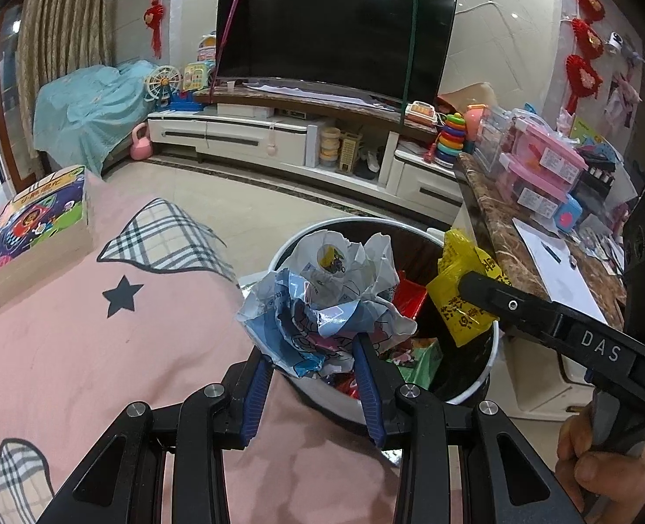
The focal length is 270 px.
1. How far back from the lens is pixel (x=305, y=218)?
About 1176 millimetres.
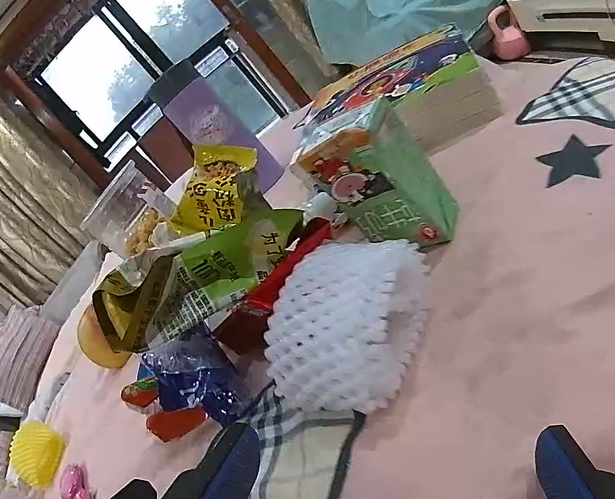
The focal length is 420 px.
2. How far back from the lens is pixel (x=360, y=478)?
About 149 millimetres.
